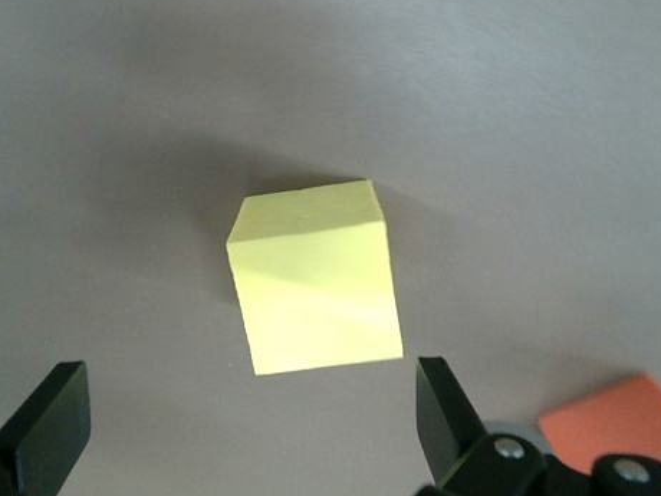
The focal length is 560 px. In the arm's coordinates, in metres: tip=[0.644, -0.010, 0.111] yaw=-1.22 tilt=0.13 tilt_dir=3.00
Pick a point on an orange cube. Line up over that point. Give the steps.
Orange cube: pixel (625, 430)
Where the gripper would land: (269, 285)
Gap right in the picture ≈ 0.165 m
Gap up in the picture ≈ -0.087 m
Picture right, in the arm's axes = (cos(yaw), sin(yaw)) = (cos(-1.22), sin(-1.22)) = (0.344, -0.939)
Picture up, in the arm's axes = (-sin(yaw), cos(yaw)) = (0.939, 0.344)
Move = gap right × picture right + gap up × picture up = 0.165 × (0.344, -0.939) + (-0.087) × (0.939, 0.344) = (-0.025, -0.185) m
New position = tip + move = (0.644, -0.010) + (-0.025, -0.185) = (0.619, -0.195) m
Length of the move = √((-0.025)² + (-0.185)²) = 0.187 m
Lined up to begin with (within 0.02 m)? 0.187 ≥ 0.02, so no
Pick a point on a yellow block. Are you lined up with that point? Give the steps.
Yellow block: pixel (316, 278)
Where the gripper would land: (269, 285)
Gap right in the picture ≈ 0.018 m
Gap up in the picture ≈ 0.004 m
Picture right, in the arm's axes = (cos(yaw), sin(yaw)) = (cos(-1.22), sin(-1.22)) = (0.344, -0.939)
Picture up, in the arm's axes = (-sin(yaw), cos(yaw)) = (0.939, 0.344)
Move = gap right × picture right + gap up × picture up = 0.018 × (0.344, -0.939) + 0.004 × (0.939, 0.344) = (0.010, -0.016) m
New position = tip + move = (0.644, -0.010) + (0.010, -0.016) = (0.654, -0.026) m
Length of the move = √(0.010² + (-0.016)²) = 0.019 m
Lined up (within 0.02 m)? 0.019 < 0.02, so yes
